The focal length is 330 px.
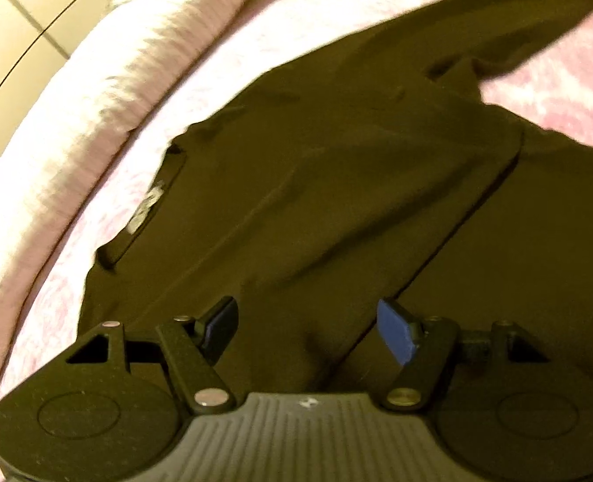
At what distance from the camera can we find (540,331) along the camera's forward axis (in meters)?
0.14

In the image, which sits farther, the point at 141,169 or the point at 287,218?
the point at 141,169

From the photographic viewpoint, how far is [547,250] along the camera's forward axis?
6.07 inches

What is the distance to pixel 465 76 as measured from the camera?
0.22 m

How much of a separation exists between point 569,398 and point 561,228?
0.514 ft

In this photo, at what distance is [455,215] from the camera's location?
0.19 m

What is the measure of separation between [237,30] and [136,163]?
26.6 centimetres

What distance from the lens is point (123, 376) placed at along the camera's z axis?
0.06 meters

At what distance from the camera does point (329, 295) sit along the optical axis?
0.20 m

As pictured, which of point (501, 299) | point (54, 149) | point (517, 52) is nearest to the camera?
point (501, 299)

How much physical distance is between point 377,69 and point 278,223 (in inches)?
6.70

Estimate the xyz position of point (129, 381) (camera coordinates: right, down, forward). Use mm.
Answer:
(-38, 32, 63)

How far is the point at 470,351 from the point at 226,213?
0.22 metres

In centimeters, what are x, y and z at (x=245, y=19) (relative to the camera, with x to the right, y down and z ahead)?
(-9.0, -36.7, 45.0)

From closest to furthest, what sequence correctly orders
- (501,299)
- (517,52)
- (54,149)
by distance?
(501,299) → (517,52) → (54,149)

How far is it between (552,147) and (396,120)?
0.12 m

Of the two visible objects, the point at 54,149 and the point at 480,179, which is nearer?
the point at 480,179

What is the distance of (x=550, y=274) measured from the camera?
14.6 centimetres

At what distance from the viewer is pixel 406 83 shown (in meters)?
0.24

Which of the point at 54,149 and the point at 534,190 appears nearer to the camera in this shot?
the point at 534,190

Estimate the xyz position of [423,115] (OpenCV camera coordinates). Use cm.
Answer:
(9.7, -9.5, 22.3)

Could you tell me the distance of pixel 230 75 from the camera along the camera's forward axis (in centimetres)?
37.8

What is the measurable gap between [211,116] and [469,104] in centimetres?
25.9
